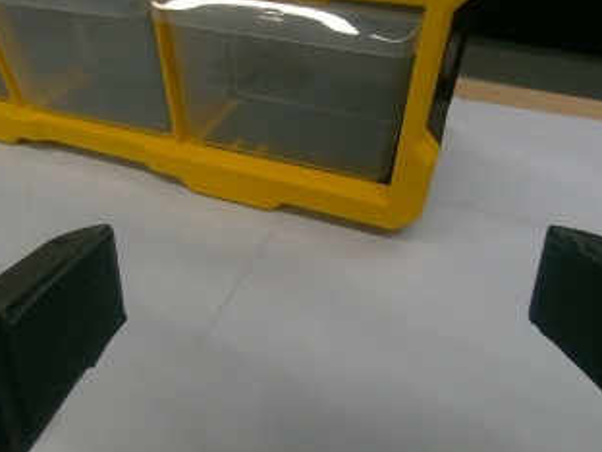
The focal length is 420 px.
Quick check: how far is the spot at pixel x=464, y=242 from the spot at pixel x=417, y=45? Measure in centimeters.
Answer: 11
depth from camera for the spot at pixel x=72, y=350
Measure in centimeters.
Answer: 7
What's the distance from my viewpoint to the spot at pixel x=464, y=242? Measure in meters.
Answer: 0.22
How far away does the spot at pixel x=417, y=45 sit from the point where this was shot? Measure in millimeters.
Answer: 155
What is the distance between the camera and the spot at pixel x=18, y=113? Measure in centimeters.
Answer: 26
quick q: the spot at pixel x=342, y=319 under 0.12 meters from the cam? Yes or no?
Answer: no
